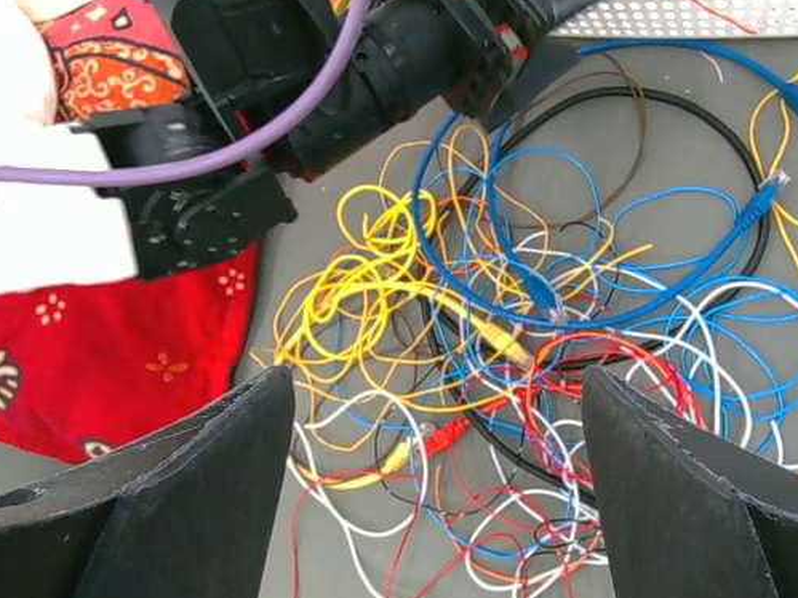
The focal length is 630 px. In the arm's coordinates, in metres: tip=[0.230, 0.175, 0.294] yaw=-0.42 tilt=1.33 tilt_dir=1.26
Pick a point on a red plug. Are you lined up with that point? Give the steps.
Red plug: at (454, 429)
Going straight down, the gripper lands at: (628, 505)
Error right in the image ≈ -0.110 m
Error up in the image ≈ 0.054 m
Image right, in the arm's axes = (cos(yaw), sin(yaw)) = (cos(-0.42), sin(-0.42)) = (0.913, -0.408)
Image up, in the arm's axes = (-sin(yaw), cos(yaw)) = (0.408, 0.913)
Move = error right × image right + error up × image up = -0.110 × (0.913, -0.408) + 0.054 × (0.408, 0.913) = (-0.078, 0.094) m
Target = tip + move = (0.230, 0.175) + (-0.078, 0.094) = (0.152, 0.269) m
Length of the move = √((-0.078)² + 0.094²) = 0.122 m
Lined up (within 0.02 m)? 0.122 ≥ 0.02, so no
